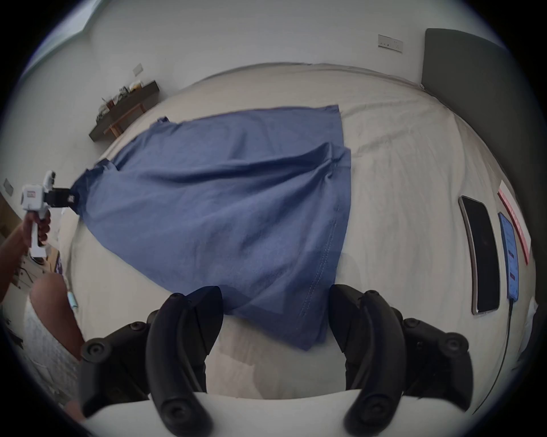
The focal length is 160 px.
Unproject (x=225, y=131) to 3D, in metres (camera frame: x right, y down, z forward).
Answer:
(-0.085, -0.154, 0.253)

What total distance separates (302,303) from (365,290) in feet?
0.16

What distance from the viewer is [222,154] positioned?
21.4 centimetres

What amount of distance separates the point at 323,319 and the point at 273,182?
0.433 feet

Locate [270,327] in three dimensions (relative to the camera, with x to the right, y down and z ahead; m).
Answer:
(-0.002, 0.079, 0.101)

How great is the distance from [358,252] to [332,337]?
7.0 centimetres

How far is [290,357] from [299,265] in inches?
2.78

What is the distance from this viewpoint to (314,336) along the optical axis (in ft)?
0.30

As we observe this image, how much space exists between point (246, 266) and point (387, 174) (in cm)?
18.3

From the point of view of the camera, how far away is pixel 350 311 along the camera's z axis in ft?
0.24

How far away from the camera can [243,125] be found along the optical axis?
25.3cm

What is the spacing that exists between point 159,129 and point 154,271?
1.369 ft

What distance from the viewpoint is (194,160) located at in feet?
0.72

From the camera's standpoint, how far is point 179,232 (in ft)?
0.47

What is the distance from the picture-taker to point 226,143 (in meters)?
0.23

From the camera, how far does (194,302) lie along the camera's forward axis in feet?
0.25

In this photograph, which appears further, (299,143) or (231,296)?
(299,143)

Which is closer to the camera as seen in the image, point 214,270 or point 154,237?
point 214,270

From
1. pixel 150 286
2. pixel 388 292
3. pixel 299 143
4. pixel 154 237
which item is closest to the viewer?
pixel 388 292

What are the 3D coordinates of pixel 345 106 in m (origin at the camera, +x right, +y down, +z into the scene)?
(0.153, -0.238, 0.267)

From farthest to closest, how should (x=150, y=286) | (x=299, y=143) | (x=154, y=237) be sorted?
(x=299, y=143), (x=154, y=237), (x=150, y=286)

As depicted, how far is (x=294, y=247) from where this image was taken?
0.409ft

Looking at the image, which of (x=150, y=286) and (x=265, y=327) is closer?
(x=265, y=327)
